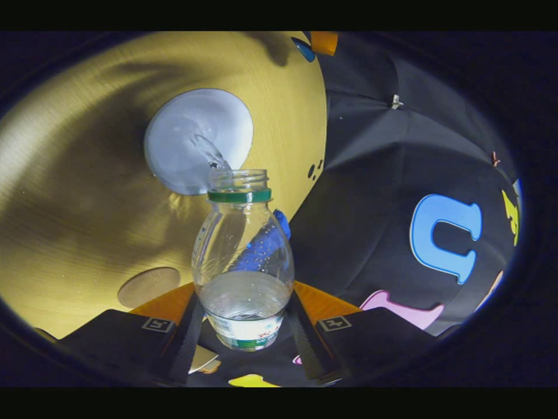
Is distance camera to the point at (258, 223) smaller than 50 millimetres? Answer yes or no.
no
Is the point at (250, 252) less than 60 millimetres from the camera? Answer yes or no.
no
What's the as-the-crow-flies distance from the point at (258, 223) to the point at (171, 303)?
75 millimetres
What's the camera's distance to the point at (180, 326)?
66 millimetres
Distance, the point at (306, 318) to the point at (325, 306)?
16 millimetres
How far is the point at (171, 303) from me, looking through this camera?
86 millimetres
